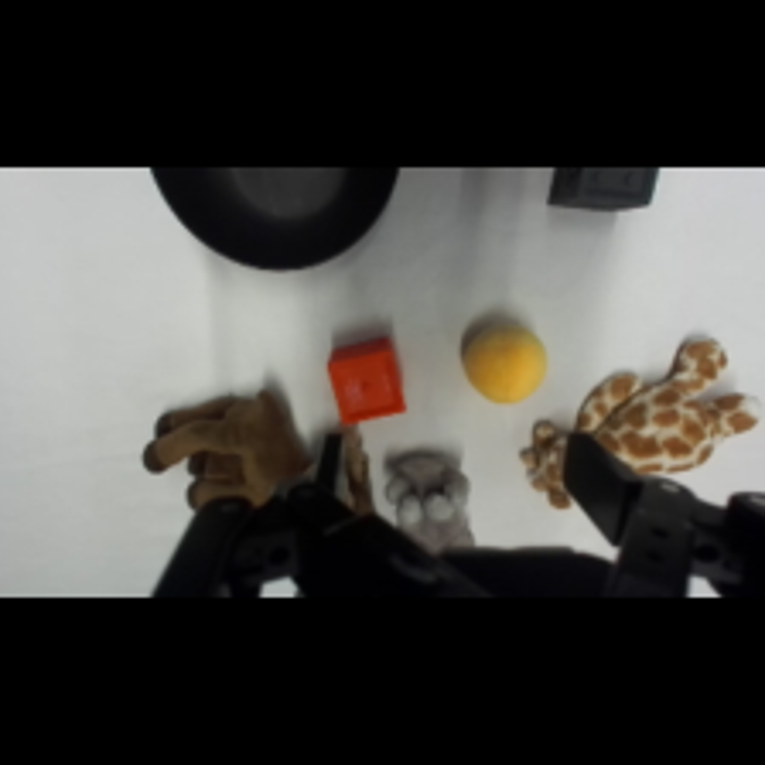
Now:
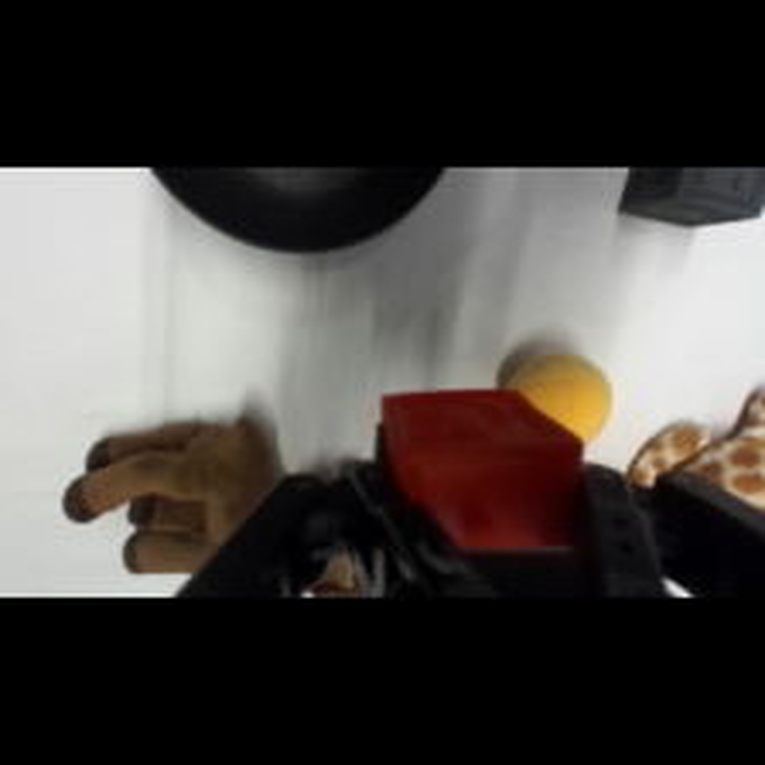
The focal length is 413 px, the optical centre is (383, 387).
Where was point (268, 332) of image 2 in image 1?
[277, 325]
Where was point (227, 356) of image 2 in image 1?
[248, 345]
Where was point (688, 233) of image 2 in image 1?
[610, 217]
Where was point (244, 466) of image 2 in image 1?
[267, 426]
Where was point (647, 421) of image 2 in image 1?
[590, 374]
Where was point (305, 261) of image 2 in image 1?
[301, 273]
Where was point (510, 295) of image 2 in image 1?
[465, 280]
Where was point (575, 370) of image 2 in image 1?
[511, 338]
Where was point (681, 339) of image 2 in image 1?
[614, 304]
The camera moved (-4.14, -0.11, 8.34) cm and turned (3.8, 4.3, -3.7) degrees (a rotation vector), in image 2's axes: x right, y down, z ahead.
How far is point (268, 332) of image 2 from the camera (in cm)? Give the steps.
Match in image 1: (277, 325)
Lens distortion: small
With the camera's turn undone = (277, 325) rotated by (-3.8, -4.3, 3.7) degrees = (248, 344)
Parallax in x = 248 - 268 = -20 px
Pixels from centre = 248 - 383 = -135 px
Depth = (focal length · move right - pixels from centre · move ahead) / parallax = (413 · (-4.14) - (-135) · 8.34) / (-20) = (-1709.82 - (-1125.9)) / (-20) = -583.92 / (-20) = 29.2 cm
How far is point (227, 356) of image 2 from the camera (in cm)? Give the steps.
Match in image 1: (248, 345)
Lens distortion: small
With the camera's turn undone = (248, 345) rotated by (-3.8, -4.3, 3.7) degrees = (216, 362)
Parallax in x = 216 - 227 = -11 px
Pixels from centre = 216 - 383 = -167 px
Depth = (focal length · move right - pixels from centre · move ahead) / parallax = (413 · (-4.14) - (-167) · 8.34) / (-11) = (-1709.82 - (-1392.78)) / (-11) = -317.04 / (-11) = 28.8 cm
